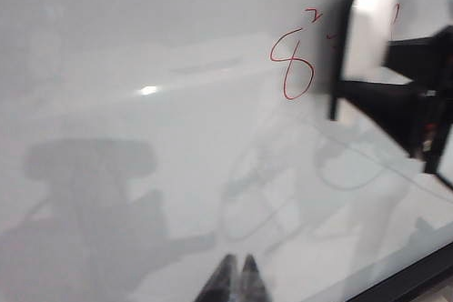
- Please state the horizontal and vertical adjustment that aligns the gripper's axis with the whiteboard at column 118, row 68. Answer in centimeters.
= left 9.3, down 2.6
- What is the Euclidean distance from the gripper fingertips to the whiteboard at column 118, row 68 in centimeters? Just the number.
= 19.7
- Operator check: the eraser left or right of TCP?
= right
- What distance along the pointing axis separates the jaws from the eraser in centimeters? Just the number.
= 24.6
